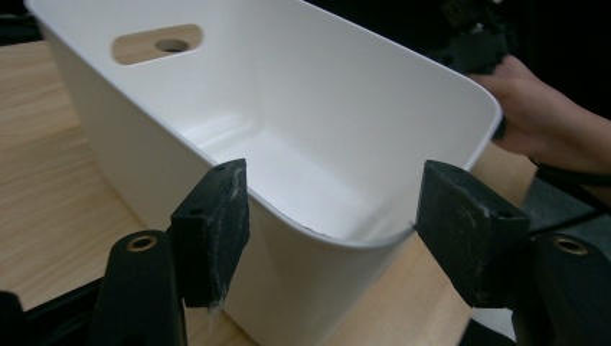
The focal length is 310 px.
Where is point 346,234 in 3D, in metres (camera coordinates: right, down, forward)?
(0.036, 0.053, 0.276)

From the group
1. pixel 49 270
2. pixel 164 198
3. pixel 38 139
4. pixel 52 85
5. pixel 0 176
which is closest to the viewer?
pixel 164 198

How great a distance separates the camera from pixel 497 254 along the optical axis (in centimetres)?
7.1

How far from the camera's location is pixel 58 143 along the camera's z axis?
0.30 metres

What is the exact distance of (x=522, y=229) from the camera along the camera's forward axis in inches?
2.69

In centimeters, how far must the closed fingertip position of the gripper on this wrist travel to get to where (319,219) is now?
17.0

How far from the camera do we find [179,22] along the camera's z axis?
0.900 feet

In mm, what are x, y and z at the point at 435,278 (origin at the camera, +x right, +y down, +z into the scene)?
(108, 87, 259)

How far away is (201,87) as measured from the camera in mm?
318

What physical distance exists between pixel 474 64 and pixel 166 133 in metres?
0.29

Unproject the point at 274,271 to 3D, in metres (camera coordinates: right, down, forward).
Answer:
(-0.011, 0.036, 0.115)

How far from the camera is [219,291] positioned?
73mm

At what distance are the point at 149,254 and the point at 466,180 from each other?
8.0 centimetres

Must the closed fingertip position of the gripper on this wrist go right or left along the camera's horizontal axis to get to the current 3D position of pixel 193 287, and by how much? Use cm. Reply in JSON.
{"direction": "left", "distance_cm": 3.5}

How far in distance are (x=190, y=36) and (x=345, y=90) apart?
0.36 meters

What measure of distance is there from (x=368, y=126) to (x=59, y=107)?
33.0 centimetres

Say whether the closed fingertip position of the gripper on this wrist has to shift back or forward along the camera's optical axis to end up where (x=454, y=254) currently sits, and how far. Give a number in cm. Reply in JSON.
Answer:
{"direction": "back", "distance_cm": 3.1}

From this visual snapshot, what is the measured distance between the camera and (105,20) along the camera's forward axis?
236mm

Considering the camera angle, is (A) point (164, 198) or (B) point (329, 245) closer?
(B) point (329, 245)

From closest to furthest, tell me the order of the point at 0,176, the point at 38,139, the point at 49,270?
the point at 49,270
the point at 0,176
the point at 38,139

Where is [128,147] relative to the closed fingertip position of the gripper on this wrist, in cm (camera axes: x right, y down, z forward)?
(-11.3, -2.3, 6.9)

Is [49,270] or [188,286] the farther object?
[49,270]

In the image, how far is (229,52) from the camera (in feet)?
1.05

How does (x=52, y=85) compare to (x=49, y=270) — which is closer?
(x=49, y=270)

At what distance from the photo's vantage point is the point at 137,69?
10.42 inches

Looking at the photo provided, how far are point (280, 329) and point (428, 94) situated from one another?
0.643 feet

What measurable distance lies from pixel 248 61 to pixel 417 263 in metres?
0.26
